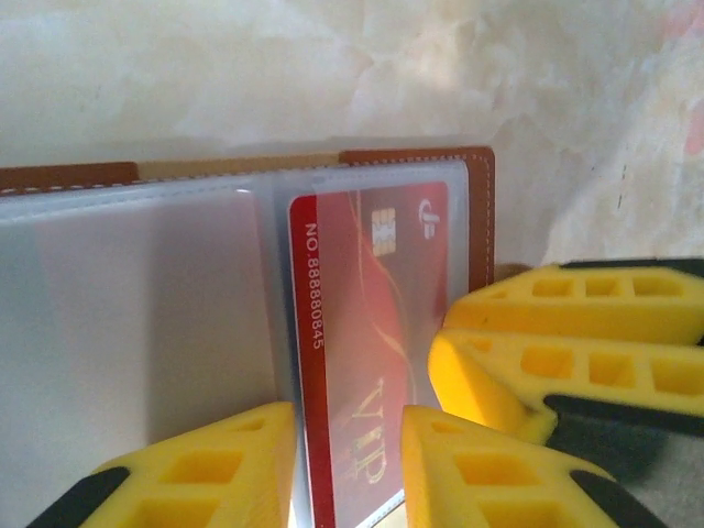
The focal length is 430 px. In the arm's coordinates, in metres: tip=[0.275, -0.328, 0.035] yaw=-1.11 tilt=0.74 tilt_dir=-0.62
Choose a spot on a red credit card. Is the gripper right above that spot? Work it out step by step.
Red credit card: at (370, 246)
Going straight down, the gripper lands at: (327, 412)
Error right in the picture: about 0.012 m
Error up in the picture: about 0.038 m
Picture right, in the arm's axes = (cos(yaw), sin(yaw)) = (cos(-1.11), sin(-1.11)) = (0.445, -0.896)
Picture up, in the arm's axes = (-sin(yaw), cos(yaw)) = (0.896, 0.445)
Move = error right * picture right + error up * picture up = 0.012 * (0.445, -0.896) + 0.038 * (0.896, 0.445) = (0.039, 0.006) m
New position = tip + move = (0.275, -0.328) + (0.039, 0.006) = (0.314, -0.322) m
Length of the move = sqrt(0.039^2 + 0.006^2) = 0.039 m
Lined up (within 0.02 m)? 0.039 >= 0.02, so no
